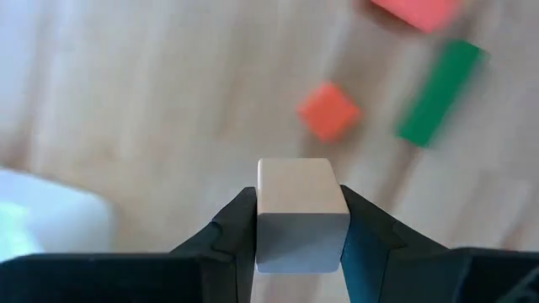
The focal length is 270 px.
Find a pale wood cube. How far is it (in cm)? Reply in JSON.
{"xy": [302, 214], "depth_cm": 8.3}
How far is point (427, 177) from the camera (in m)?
0.21
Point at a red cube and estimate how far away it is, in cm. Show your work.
Location: (328, 110)
Opposite edges: (310, 130), (347, 95)
Span in the image = √((347 − 310)² + (130 − 95)²) = 51 px
Actual span ≈ 3.4 cm
Depth = focal length × actual span ÷ span in the image = 270 × 3.4 ÷ 51 = 18.0 cm
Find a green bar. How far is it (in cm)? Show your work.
Location: (440, 91)
Opposite edges: (409, 139), (469, 43)
Span in the image = √((469 − 409)² + (139 − 43)²) = 113 px
Actual span ≈ 7.4 cm
Depth = focal length × actual span ÷ span in the image = 270 × 7.4 ÷ 113 = 17.7 cm
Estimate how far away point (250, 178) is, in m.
0.23
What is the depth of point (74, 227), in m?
0.25
